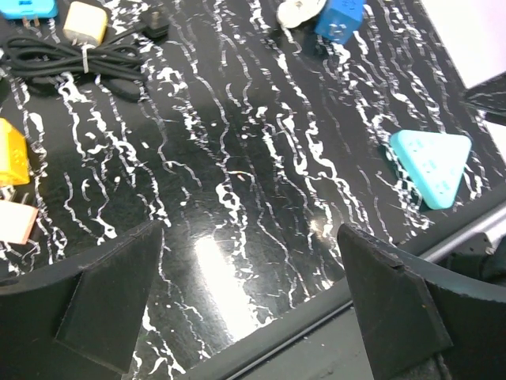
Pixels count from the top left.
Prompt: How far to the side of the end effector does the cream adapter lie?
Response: left: 8.9 in

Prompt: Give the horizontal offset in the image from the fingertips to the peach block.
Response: left: 10.3 in

